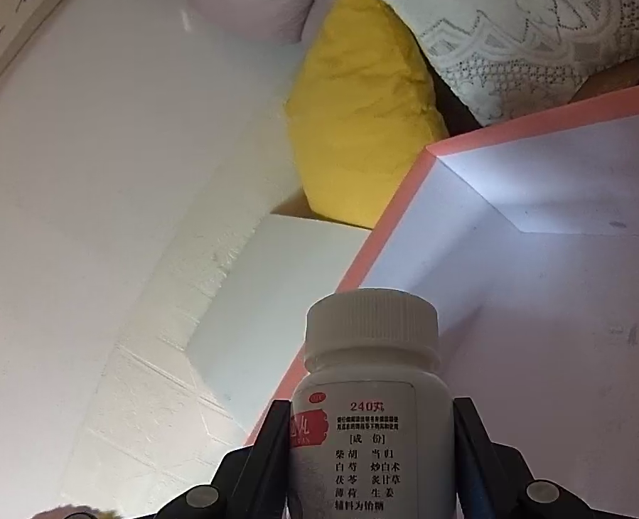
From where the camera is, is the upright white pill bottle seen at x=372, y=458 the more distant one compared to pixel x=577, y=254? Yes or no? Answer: No.
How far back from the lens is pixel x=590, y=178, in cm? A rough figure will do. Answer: That's 23cm.
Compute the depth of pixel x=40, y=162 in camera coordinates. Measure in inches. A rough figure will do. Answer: It's about 28in away.
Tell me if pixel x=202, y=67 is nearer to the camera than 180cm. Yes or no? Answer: Yes.
